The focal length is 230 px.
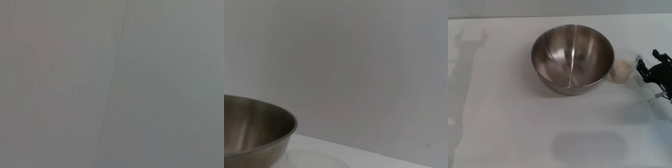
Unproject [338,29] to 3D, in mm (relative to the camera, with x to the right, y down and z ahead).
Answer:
(4, -98, 407)

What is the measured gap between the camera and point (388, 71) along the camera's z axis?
15.56 inches

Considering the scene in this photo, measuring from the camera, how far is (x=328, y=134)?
453 mm

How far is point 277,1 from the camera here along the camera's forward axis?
0.43 m

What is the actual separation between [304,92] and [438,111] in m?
0.24

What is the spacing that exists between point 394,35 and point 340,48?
3.78 inches

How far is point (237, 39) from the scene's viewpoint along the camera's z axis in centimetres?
47.2

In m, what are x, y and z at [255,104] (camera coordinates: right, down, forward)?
(-0.116, 0.029, 0.330)

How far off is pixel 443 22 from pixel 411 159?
0.24 m

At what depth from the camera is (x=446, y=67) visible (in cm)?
36.9

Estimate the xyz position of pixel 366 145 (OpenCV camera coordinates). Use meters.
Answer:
(0.058, 0.117, 0.434)

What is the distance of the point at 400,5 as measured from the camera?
37.1 centimetres

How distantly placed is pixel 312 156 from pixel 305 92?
123 mm

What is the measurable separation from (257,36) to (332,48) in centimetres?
15.7

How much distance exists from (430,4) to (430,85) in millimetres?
128

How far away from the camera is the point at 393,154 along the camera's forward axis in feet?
1.39

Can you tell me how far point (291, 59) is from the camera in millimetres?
445

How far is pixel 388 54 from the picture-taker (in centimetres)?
39.0
